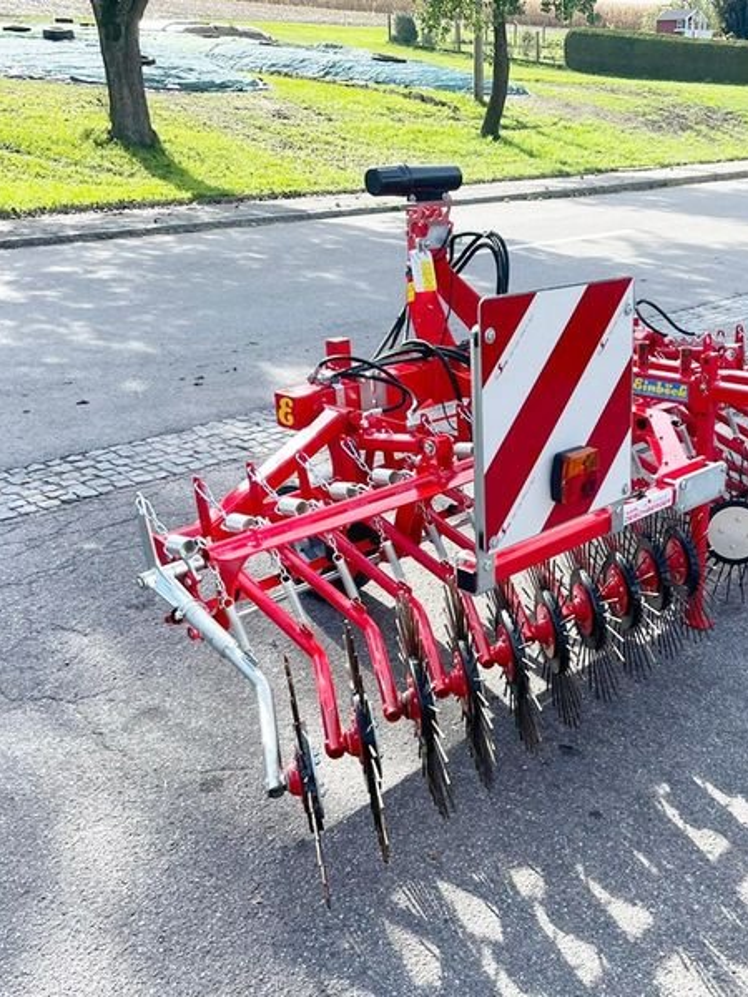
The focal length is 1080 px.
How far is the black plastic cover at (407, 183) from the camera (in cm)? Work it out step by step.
Opposite edges: (363, 182), (462, 183)
True span ≈ 35.3 cm
Span in pixels = √((462 - 363)² + (183 - 182)²) = 99 px
Distance from the camera = focal length × true span / span in pixels = 1080 × 35.3 / 99 = 385.1 cm
